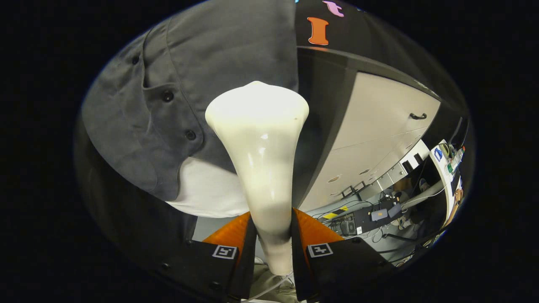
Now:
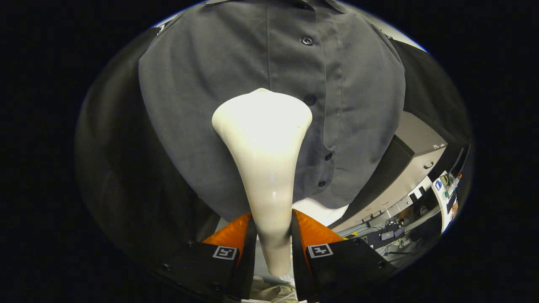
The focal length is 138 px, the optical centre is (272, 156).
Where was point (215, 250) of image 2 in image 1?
on the gripper
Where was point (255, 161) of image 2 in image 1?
moved
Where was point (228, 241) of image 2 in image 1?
on the gripper
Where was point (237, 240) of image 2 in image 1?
on the gripper
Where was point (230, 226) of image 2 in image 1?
on the gripper
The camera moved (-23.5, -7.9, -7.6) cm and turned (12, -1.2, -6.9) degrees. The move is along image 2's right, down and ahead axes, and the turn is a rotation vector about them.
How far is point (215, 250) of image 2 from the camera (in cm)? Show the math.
Match in image 1: it moves with the camera, so can't triangulate
Depth by eye ~ 6.1 cm
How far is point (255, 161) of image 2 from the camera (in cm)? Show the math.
Match in image 1: it moved, so can't triangulate
Depth by eye ~ 11.0 cm
